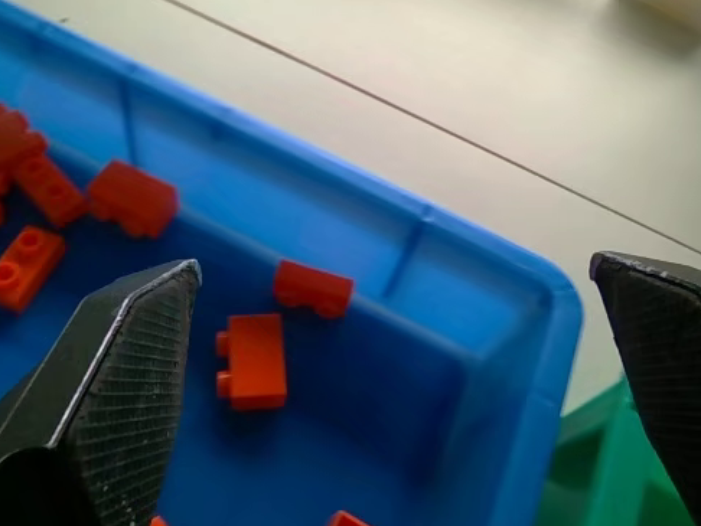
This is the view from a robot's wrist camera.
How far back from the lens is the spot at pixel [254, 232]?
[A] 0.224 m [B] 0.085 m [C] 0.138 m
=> A
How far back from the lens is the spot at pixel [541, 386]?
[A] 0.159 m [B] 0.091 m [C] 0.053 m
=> A
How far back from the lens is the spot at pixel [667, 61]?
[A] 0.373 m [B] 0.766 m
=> A
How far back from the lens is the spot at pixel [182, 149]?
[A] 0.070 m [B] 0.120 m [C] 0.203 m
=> C
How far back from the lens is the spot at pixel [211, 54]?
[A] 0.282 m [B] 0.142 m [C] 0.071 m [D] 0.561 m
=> A
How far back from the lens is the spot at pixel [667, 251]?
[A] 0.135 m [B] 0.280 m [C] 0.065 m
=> B
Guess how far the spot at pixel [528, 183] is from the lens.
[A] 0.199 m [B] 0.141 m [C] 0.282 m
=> C
